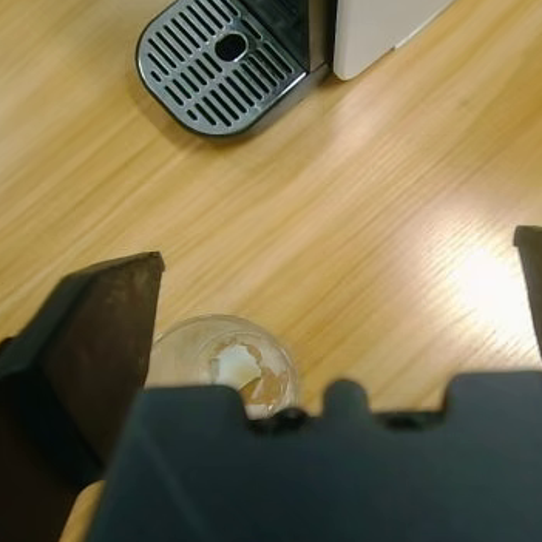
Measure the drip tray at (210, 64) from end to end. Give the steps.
Actual size: about 8.2 cm
Edge pixels: (164, 13), (260, 117)
Size in the image = sqrt((260 - 164)^2 + (117 - 13)^2) = 142 px
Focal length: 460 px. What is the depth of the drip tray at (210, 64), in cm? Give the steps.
Distance = focal length * actual size / size in the image = 460 * 8.2 / 142 = 26.6 cm
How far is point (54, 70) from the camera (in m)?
0.284
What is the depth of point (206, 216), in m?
0.282
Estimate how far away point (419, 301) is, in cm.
28.5
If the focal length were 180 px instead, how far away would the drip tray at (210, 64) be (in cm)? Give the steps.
Distance = focal length * actual size / size in the image = 180 * 8.2 / 142 = 10.4 cm
